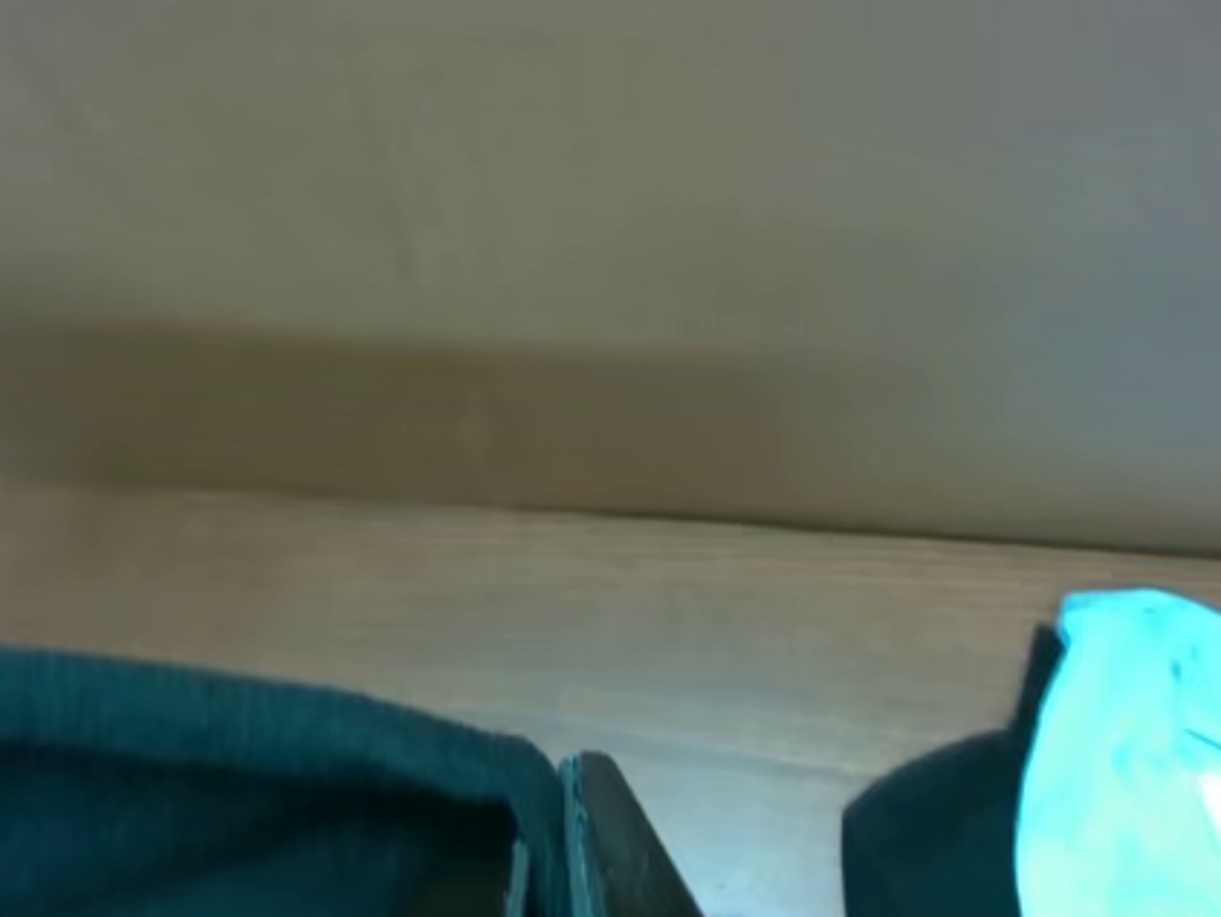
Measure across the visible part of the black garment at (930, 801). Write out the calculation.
Actual size ≈ 8.0 cm
Edge pixels: (865, 792), (1014, 814)
Size in pixels = √((1014 - 865)² + (814 - 792)²) = 151 px
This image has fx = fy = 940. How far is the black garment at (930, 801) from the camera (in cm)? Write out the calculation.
Distance = focal length · actual size / size in pixels = 940 · 8.0 / 151 = 49.8 cm
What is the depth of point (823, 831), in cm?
54.1
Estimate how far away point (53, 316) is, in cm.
56.5
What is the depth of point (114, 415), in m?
0.66
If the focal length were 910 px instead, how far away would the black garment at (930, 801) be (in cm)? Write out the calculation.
Distance = focal length · actual size / size in pixels = 910 · 8.0 / 151 = 48.2 cm
